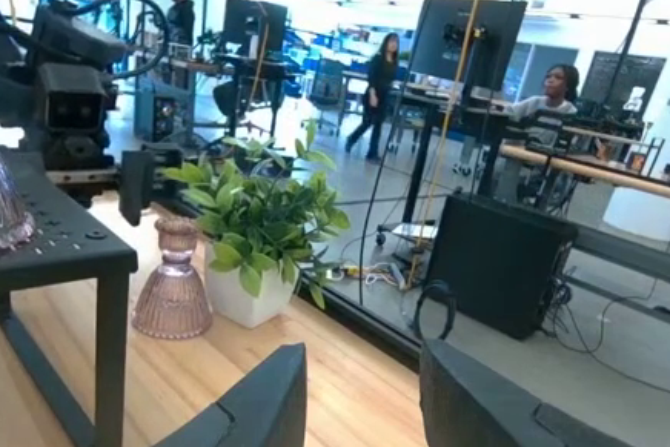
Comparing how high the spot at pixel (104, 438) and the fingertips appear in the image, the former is lower.
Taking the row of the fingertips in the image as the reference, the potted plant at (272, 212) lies above it.
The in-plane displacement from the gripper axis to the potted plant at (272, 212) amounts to 5.2cm to the left and 4.0cm down.
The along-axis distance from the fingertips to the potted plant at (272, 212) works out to 30.9cm.
